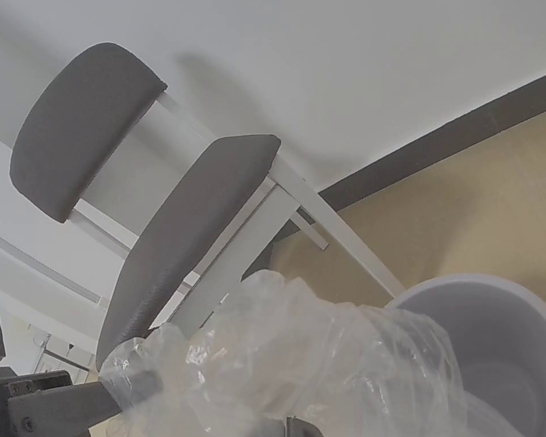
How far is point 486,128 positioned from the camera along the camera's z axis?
0.635 metres

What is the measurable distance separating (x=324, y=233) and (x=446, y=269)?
1.377 feet

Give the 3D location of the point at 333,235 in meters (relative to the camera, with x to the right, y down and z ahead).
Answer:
(0.084, 0.022, 0.408)

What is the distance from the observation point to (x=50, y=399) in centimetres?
8.7

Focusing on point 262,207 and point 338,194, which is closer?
point 262,207

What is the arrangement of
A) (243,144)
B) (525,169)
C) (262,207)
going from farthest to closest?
(525,169), (243,144), (262,207)

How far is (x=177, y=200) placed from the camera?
506mm

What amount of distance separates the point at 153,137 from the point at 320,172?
502mm

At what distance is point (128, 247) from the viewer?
67.6 cm

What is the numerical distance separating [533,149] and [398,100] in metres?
0.332

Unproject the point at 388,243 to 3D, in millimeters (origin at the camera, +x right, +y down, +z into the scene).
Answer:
(281, 55, 692)

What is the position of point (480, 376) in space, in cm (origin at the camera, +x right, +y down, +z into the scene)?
(32.5, 23.2, 35.3)

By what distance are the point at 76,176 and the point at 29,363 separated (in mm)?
2369

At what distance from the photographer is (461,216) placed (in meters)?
0.582

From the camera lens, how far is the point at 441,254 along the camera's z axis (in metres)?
0.563

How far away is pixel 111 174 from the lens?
740mm

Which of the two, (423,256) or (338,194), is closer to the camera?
(423,256)

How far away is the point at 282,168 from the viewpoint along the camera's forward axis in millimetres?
357

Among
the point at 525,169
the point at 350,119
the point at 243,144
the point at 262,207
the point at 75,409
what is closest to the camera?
the point at 75,409

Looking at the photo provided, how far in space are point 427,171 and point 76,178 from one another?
2.797 feet

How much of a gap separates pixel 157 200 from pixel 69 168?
277mm

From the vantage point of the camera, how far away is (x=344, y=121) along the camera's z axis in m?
0.728

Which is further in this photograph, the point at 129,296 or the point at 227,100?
the point at 227,100
